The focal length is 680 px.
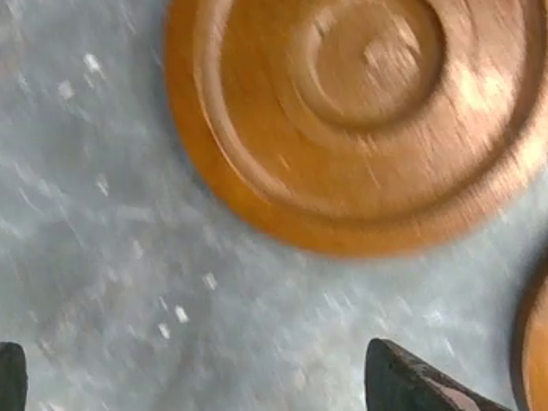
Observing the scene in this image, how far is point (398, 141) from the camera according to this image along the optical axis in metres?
0.192

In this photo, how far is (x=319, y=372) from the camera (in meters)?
0.209

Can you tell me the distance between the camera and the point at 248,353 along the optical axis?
0.206 meters

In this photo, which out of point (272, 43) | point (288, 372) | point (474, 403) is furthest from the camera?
point (288, 372)

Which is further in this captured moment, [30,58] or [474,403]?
[30,58]

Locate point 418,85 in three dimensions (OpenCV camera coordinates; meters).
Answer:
(0.038, -0.032, 0.191)

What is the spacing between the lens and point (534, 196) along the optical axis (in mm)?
205

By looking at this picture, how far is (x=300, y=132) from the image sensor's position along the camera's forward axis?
0.624ft

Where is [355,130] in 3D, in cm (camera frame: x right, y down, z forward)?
(2.1, -2.0, 19.1)

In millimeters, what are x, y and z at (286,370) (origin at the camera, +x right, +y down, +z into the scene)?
(4, 51, 208)

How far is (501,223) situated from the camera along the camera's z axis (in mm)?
206

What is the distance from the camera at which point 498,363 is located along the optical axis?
0.212 meters

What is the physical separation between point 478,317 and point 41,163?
0.138 metres

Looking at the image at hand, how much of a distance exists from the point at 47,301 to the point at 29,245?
1.8 centimetres

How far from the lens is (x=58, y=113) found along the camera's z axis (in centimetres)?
19.2

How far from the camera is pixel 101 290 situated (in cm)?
20.0

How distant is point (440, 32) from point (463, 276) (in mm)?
70

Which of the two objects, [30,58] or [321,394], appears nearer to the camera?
[30,58]

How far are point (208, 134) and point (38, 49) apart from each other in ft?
0.177

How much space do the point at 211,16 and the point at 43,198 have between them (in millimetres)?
71

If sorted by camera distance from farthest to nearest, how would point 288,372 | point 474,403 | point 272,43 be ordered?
point 288,372 → point 272,43 → point 474,403

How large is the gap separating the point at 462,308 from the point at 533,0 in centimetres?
8.6

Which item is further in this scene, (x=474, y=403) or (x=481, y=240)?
(x=481, y=240)
